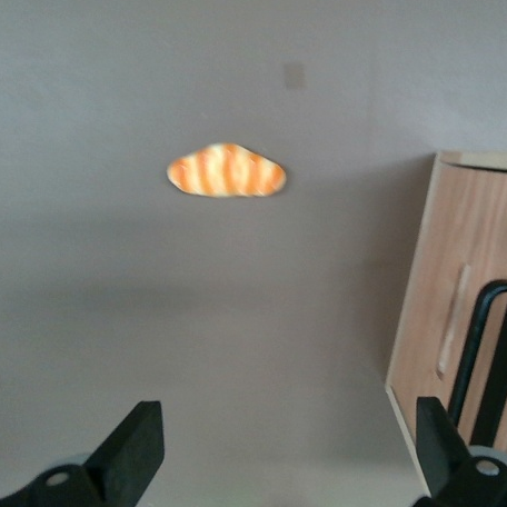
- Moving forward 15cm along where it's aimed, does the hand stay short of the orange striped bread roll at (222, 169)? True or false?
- true
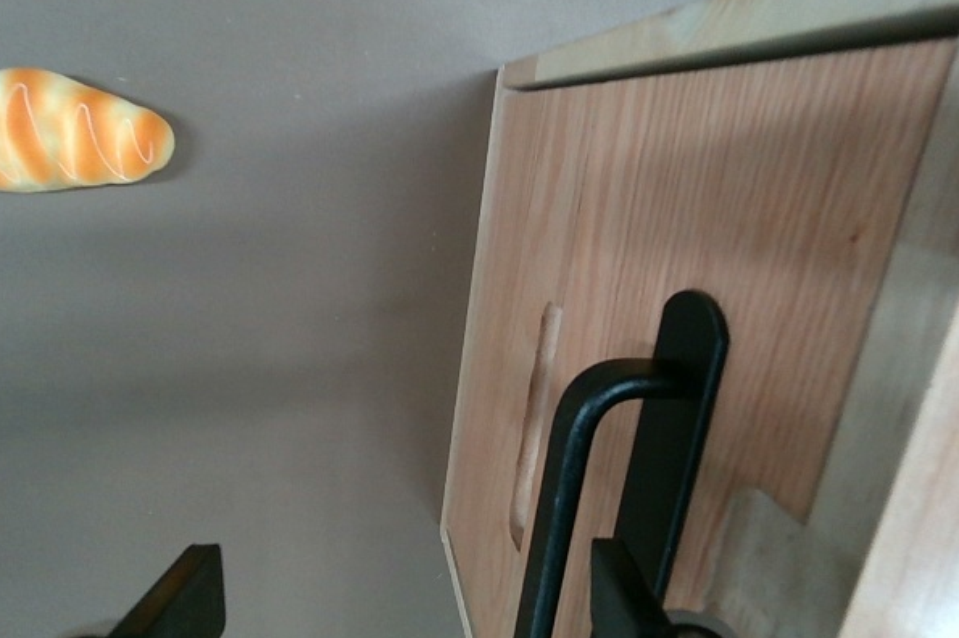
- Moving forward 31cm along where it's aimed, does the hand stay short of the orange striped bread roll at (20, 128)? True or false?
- false
